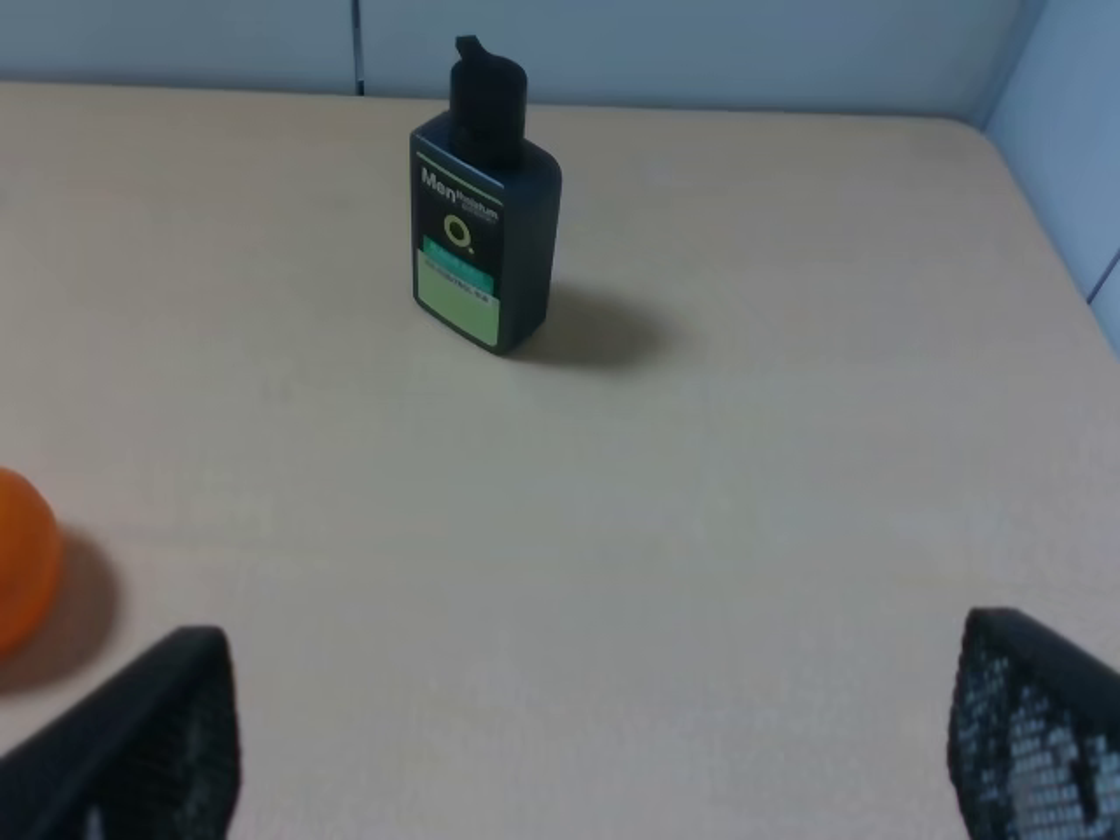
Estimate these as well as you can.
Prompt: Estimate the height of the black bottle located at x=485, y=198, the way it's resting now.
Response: Approximately 5.9 inches.

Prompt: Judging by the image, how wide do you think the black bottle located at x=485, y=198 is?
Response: Approximately 2.6 inches.

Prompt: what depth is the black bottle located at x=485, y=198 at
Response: Approximately 17.6 inches.

